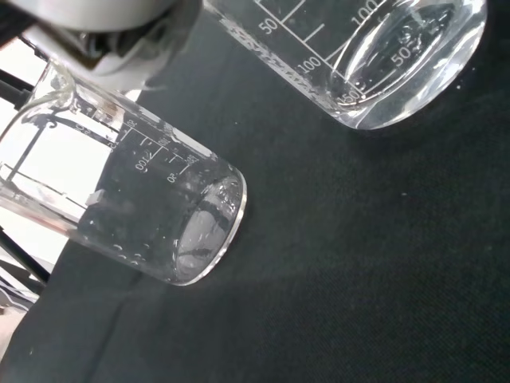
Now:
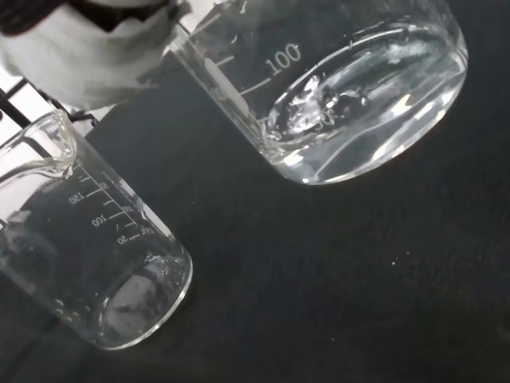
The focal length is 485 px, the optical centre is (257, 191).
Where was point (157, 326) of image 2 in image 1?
[224, 249]
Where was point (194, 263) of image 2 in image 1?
[247, 180]
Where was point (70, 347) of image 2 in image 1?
[154, 293]
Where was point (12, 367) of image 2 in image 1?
[110, 327]
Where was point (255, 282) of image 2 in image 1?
[308, 175]
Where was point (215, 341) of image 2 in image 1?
[280, 244]
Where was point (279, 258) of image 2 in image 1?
[328, 142]
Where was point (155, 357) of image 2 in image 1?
[228, 278]
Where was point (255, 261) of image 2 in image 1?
[304, 155]
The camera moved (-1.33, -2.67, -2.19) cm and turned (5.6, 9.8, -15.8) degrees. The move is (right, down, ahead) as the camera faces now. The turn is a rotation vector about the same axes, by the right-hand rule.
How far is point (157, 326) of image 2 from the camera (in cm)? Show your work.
Match in image 1: (224, 249)
Lens distortion: small
Corrected for the turn = (224, 249) rotated by (-5.6, -9.8, 15.8) degrees = (116, 276)
Disparity in y = 276 - 326 = -50 px
Pixels from centre = 276 - 191 = 85 px
Depth = (focal length · move down - pixels from centre · move ahead) / disparity = (485 · (-2.67) - 85 · (-2.19)) / (-50) = (-1294.95 - (-186.15)) / (-50) = -1108.8 / (-50) = 22.2 cm
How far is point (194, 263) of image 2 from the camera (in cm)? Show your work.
Match in image 1: (247, 180)
Lens distortion: small
Corrected for the turn = (247, 180) rotated by (-5.6, -9.8, 15.8) degrees = (161, 213)
Disparity in y = 213 - 263 = -50 px
Pixels from centre = 213 - 191 = 22 px
Depth = (focal length · move down - pixels from centre · move ahead) / disparity = (485 · (-2.67) - 22 · (-2.19)) / (-50) = (-1294.95 - (-48.18)) / (-50) = -1246.77 / (-50) = 24.9 cm
